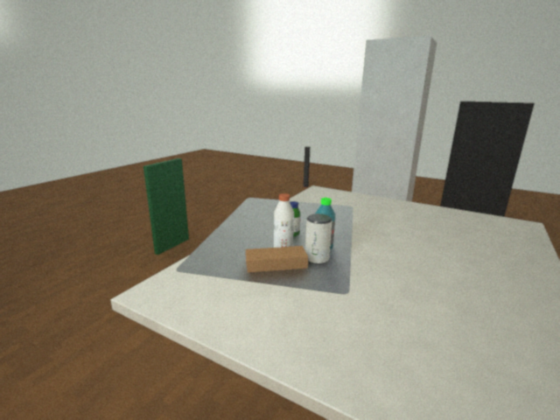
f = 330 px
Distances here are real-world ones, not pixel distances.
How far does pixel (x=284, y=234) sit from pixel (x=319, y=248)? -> about 11.2 cm
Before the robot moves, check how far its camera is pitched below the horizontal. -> about 20 degrees
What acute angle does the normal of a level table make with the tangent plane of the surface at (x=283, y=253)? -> about 89 degrees
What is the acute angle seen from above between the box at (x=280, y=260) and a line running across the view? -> about 9 degrees
